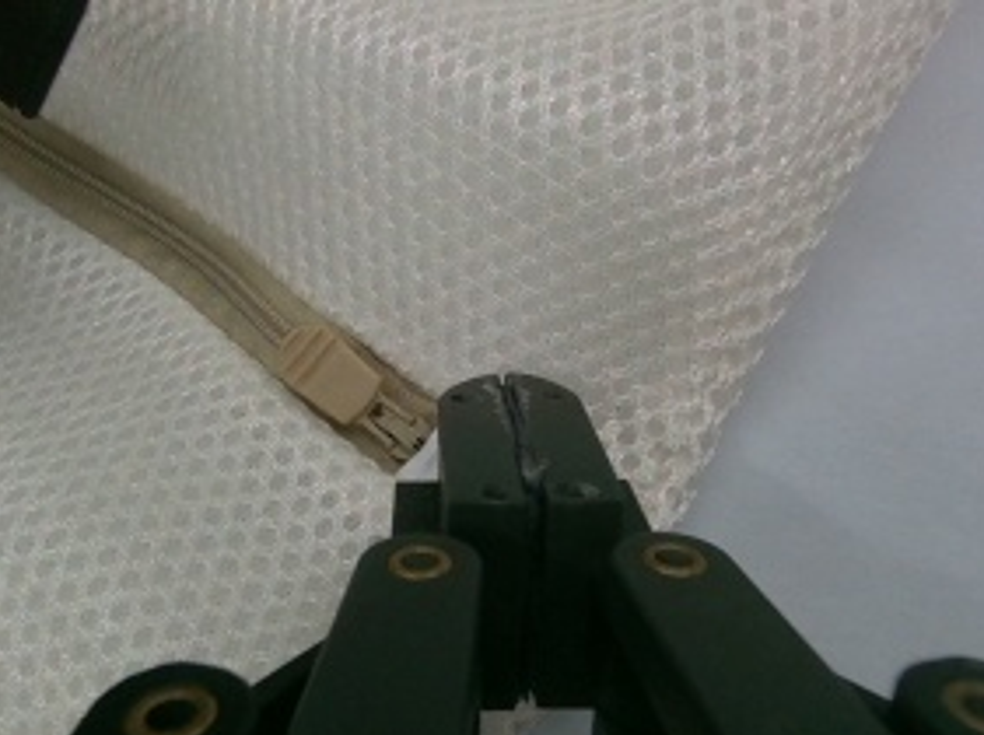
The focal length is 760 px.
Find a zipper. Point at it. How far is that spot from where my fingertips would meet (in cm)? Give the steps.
Where the fingertips would meet: pixel (517, 463), depth ≈ 11.2 cm
Zipper: pixel (369, 400), depth ≈ 10.2 cm
Ahead = object depth - fingertip depth = 10.2 - 11.2 = -1.0 cm
Right of the fingertips ≈ -2.1 cm
Down from the fingertips ≈ -0.9 cm
Total distance = √(ahead² + right² + down²) = √((-1.0)² + (-2.1)² + (-0.9)²) = 2.5 cm
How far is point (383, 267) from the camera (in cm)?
10.4
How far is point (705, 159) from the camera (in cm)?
9.1
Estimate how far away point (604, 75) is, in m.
0.093
